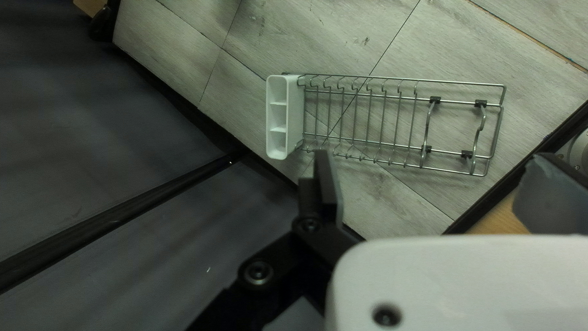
Q1. Is it more than 68 inches from the camera to pixel (230, 175)? Return a boolean.
A1. False

Q2. Tell me the distance from the viewpoint to pixel (60, 137).
A2. About 24.1 inches

Q3. Of the two, pixel (192, 162) and pixel (151, 274), which one is farther back?
A3. Pixel (192, 162)

Q4. distance from camera to pixel (21, 240)?
A4. About 18.2 inches

Q5. What distance is there between pixel (21, 240) and pixel (230, 98)?
A5. About 18.2 inches

